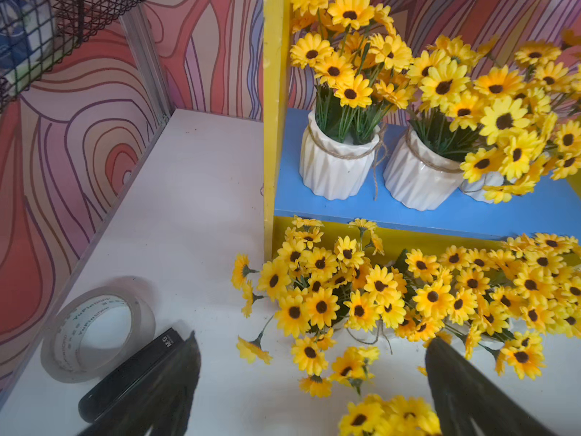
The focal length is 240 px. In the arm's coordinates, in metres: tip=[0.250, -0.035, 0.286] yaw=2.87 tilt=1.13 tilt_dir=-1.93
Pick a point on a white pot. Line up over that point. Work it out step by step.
White pot: pixel (420, 185)
Where the gripper would land: (272, 395)
Offset right in the image ≈ 0.152 m
Offset up in the image ≈ 0.186 m
Image right, in the arm's axes = (cos(yaw), sin(yaw)) = (cos(2.87), sin(2.87)) = (-0.963, 0.268)
Image up, in the arm's axes = (-sin(yaw), cos(yaw)) = (-0.268, -0.963)
Move = offset right · image right + offset up · image up = 0.152 · (-0.963, 0.268) + 0.186 · (-0.268, -0.963) = (-0.196, -0.138) m
Target = tip + move = (0.250, -0.035) + (-0.196, -0.138) = (0.054, -0.173) m
Length of the move = √((-0.196)² + (-0.138)²) = 0.240 m
Lined up to begin with (within 0.02 m)? 0.240 ≥ 0.02, so no
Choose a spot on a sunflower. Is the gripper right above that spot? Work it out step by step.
Sunflower: pixel (311, 49)
Where the gripper would land: (272, 395)
Offset right in the image ≈ -0.001 m
Offset up in the image ≈ 0.226 m
Image right, in the arm's axes = (cos(yaw), sin(yaw)) = (cos(2.87), sin(2.87)) = (-0.963, 0.268)
Image up, in the arm's axes = (-sin(yaw), cos(yaw)) = (-0.268, -0.963)
Move = offset right · image right + offset up · image up = -0.001 · (-0.963, 0.268) + 0.226 · (-0.268, -0.963) = (-0.060, -0.218) m
Target = tip + move = (0.250, -0.035) + (-0.060, -0.218) = (0.190, -0.253) m
Length of the move = √((-0.060)² + (-0.218)²) = 0.226 m
Lined up (within 0.02 m)? 0.226 ≥ 0.02, so no
